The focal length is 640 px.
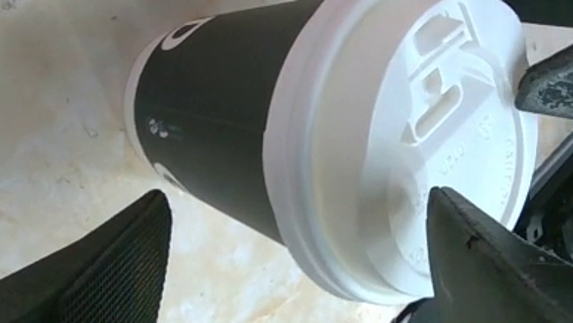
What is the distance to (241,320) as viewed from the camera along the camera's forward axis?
0.930ft

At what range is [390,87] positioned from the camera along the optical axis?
14.2cm

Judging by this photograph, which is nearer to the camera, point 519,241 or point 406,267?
point 519,241

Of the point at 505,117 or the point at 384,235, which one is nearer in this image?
the point at 384,235

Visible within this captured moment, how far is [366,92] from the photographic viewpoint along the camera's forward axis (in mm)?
140

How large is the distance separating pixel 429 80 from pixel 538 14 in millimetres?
82

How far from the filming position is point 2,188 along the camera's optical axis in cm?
20.6

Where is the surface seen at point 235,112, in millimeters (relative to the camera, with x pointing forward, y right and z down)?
(166, -13, -13)

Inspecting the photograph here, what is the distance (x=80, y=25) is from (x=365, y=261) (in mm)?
128

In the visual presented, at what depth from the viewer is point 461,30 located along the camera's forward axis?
0.15 m

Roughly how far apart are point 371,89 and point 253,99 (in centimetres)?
3.4

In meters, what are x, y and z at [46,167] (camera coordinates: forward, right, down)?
(0.214, -0.080, 0.002)

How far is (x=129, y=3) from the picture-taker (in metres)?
0.22

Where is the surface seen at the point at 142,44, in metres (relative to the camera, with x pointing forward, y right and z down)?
(0.230, -0.052, -0.042)

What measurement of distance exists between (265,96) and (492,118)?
62mm

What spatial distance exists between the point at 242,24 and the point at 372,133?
0.218 ft

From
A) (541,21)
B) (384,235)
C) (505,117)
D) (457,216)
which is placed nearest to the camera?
(457,216)

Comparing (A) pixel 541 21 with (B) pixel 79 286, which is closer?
(B) pixel 79 286

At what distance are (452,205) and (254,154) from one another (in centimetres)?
5.1

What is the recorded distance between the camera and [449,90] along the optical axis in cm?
15.7

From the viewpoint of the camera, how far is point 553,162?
458mm

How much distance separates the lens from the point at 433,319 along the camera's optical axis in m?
0.38

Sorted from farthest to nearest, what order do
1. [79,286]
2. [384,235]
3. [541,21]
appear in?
1. [541,21]
2. [384,235]
3. [79,286]
